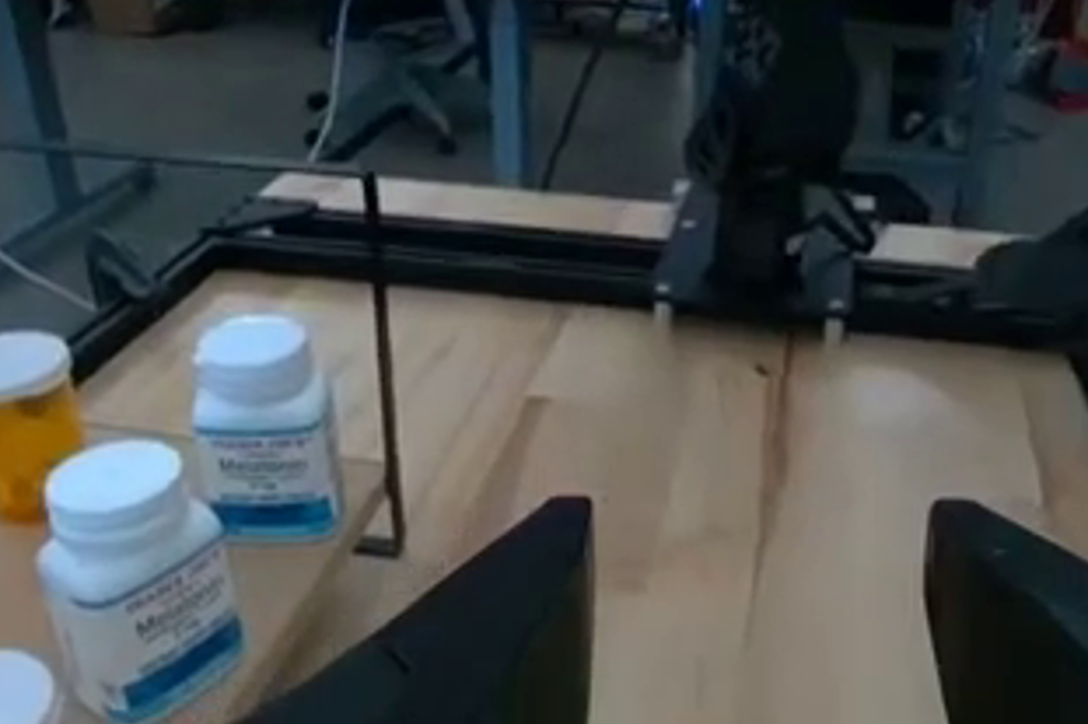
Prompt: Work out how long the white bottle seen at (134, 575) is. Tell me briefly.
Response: I'd guess 0.090 m.

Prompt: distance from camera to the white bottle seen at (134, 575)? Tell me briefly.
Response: 0.345 m or so.

